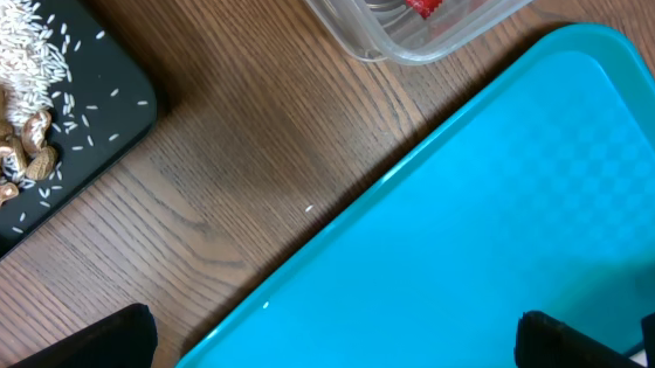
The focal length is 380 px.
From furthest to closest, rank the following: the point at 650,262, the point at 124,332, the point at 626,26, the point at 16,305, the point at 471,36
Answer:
the point at 650,262, the point at 16,305, the point at 626,26, the point at 471,36, the point at 124,332

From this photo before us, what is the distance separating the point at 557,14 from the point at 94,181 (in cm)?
32.0

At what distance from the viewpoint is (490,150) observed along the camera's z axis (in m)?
0.261

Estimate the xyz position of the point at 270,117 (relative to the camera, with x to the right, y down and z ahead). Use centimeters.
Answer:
(-3.7, -4.3, 24.8)

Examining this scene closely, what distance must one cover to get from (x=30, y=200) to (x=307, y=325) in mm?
205

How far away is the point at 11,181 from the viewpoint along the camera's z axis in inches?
9.53

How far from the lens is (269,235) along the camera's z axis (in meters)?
0.269

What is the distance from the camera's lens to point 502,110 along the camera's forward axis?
25.4 cm

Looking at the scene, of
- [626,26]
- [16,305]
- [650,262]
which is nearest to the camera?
[626,26]

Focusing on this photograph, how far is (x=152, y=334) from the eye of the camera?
9.6 centimetres

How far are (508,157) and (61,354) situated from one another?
0.266 meters

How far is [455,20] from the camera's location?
14.3 centimetres

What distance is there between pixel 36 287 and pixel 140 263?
7.5 cm

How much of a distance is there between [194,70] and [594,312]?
0.355 metres

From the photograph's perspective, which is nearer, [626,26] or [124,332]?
[124,332]

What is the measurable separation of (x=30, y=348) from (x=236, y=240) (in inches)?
6.86

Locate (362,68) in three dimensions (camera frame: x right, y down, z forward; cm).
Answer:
(2.2, -7.4, 24.5)

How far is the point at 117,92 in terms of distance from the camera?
0.235 metres

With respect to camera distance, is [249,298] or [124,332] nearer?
[124,332]

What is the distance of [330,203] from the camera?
266 millimetres

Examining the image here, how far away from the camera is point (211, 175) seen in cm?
25.5

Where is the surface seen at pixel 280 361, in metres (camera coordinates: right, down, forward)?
(-0.037, 0.139, 0.294)

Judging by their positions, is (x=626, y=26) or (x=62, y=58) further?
(x=626, y=26)
